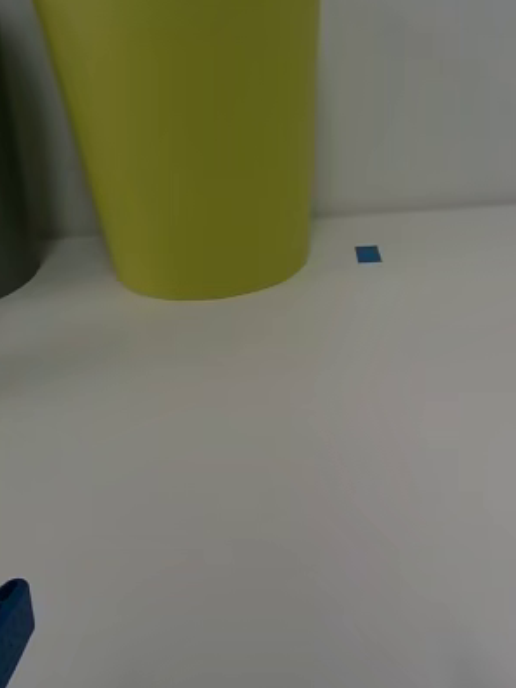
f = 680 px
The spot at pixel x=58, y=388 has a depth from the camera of 40.9 cm.
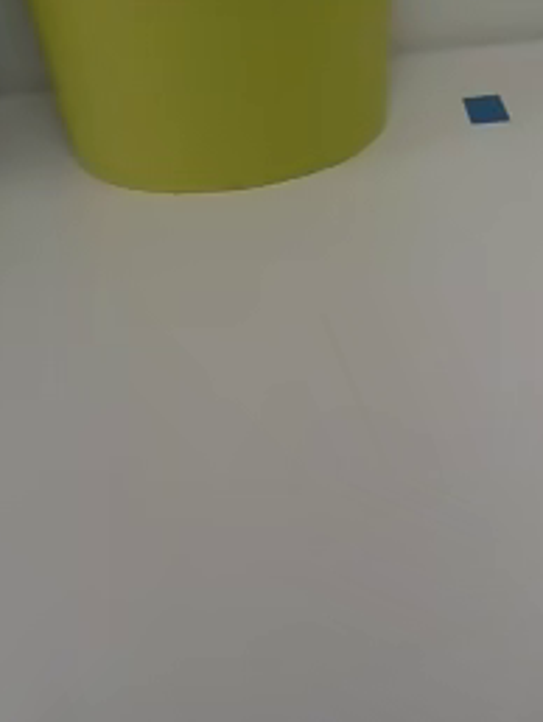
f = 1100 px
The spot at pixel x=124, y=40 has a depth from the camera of 45.4 cm.
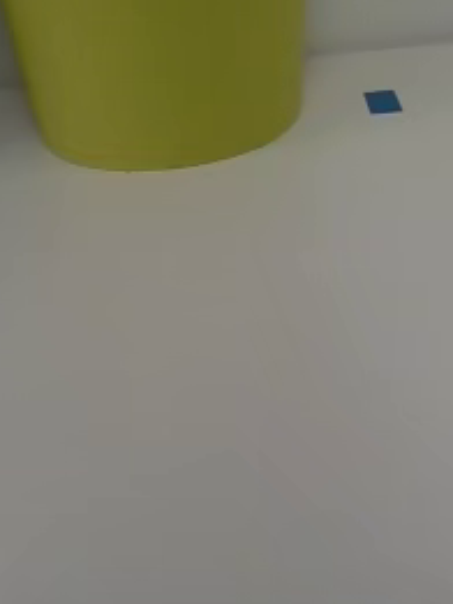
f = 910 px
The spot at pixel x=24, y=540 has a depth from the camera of 26.7 cm.
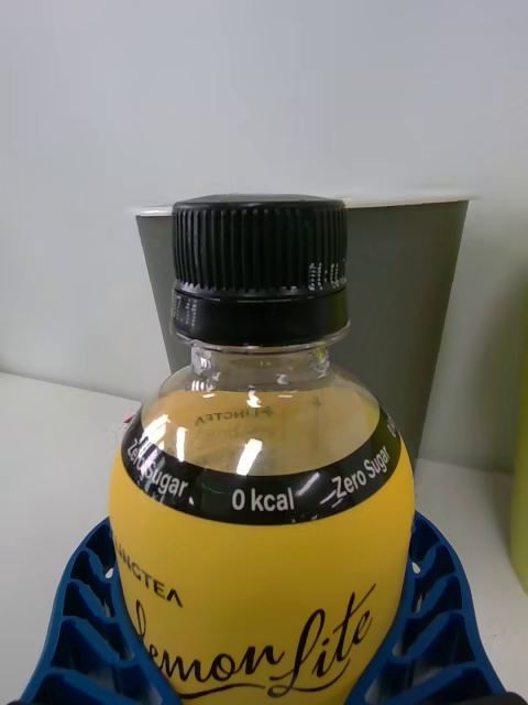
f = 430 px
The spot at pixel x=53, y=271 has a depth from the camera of 52.0 cm.
